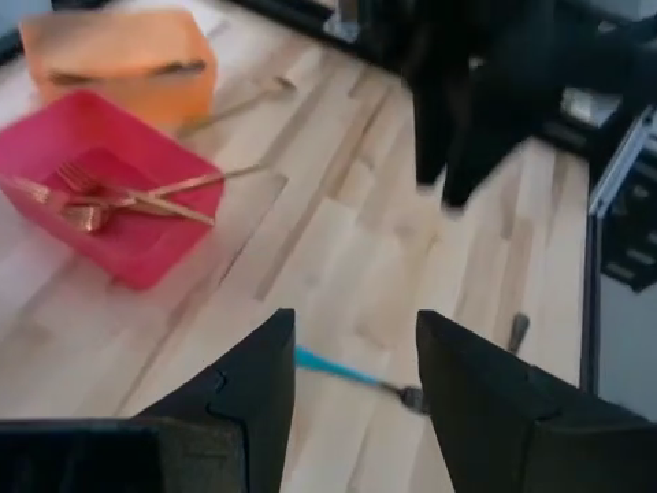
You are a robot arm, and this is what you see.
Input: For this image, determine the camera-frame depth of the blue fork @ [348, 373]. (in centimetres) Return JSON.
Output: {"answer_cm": 39.9}
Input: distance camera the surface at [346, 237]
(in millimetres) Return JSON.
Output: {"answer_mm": 486}
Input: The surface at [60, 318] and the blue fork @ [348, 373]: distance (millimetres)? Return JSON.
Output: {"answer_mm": 252}
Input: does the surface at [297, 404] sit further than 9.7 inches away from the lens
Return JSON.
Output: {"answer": true}
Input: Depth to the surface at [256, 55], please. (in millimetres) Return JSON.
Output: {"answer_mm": 630}
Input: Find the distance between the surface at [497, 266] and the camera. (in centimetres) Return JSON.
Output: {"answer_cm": 51.2}
